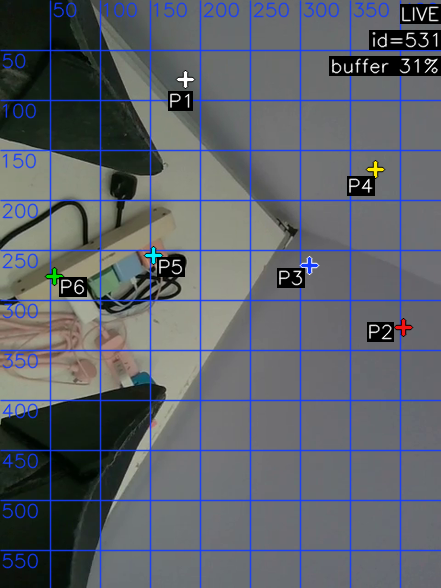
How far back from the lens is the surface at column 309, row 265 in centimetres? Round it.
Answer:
about 82 centimeters
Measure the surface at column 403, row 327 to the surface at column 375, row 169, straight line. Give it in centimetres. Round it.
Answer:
about 34 centimeters
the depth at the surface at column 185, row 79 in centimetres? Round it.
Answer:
about 51 centimeters
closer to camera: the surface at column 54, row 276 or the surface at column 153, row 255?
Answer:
the surface at column 54, row 276
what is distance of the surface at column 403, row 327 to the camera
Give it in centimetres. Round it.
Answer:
about 66 centimeters
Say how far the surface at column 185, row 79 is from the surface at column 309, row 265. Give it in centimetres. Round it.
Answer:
about 47 centimeters
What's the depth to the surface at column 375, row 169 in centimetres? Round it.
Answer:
about 44 centimeters
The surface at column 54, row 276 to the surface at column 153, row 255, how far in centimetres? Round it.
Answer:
about 15 centimeters
